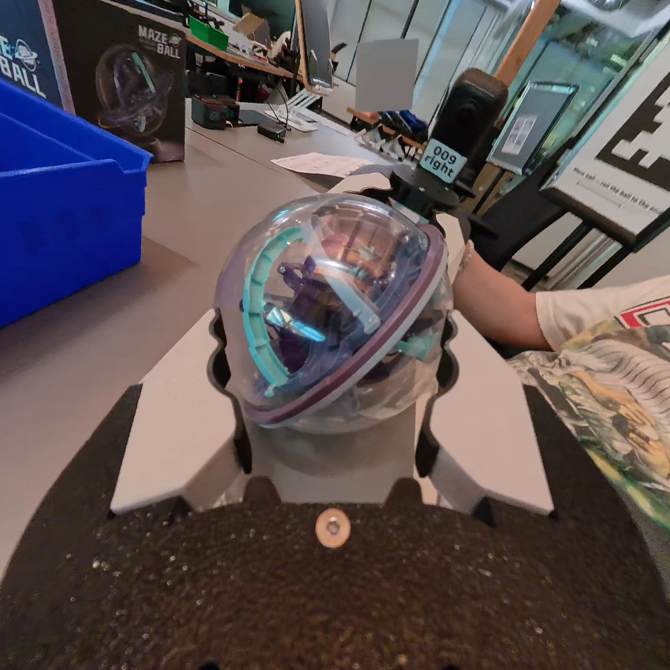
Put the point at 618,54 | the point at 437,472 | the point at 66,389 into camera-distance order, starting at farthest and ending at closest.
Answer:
the point at 618,54
the point at 66,389
the point at 437,472

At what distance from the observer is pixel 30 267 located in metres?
0.187

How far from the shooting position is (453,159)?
0.891ft

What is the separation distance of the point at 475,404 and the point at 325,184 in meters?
0.728

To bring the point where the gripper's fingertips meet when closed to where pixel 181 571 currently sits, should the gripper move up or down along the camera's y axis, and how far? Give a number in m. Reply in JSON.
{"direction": "down", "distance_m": 0.052}

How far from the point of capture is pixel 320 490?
7.59 inches

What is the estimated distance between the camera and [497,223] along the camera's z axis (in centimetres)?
112.0

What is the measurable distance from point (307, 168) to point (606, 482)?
802mm

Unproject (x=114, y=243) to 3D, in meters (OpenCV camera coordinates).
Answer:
(-0.188, -0.078, 0.239)

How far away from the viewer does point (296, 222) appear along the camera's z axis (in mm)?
147

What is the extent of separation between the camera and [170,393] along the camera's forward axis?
82 mm

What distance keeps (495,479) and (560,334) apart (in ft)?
1.480

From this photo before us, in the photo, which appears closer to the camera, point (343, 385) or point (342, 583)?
point (342, 583)

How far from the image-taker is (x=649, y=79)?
0.487 meters

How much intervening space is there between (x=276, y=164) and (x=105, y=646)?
784 mm

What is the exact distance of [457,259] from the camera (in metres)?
0.221

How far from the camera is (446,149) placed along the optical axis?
26.7 cm

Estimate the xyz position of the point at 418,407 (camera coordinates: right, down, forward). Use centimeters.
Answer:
(8.6, 7.4, 28.7)

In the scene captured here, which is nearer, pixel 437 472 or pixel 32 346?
pixel 437 472

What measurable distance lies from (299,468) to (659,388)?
329 millimetres

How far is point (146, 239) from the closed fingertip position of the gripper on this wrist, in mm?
277

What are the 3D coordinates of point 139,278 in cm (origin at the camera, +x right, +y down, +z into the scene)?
(-18.6, -5.3, 26.7)

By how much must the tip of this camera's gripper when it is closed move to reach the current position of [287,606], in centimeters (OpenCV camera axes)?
(-0.7, 5.4, -11.1)

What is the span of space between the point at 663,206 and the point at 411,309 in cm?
66.5

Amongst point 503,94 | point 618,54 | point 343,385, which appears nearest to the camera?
point 343,385

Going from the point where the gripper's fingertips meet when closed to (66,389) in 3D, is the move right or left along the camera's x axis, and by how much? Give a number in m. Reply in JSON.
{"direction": "left", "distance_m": 0.172}
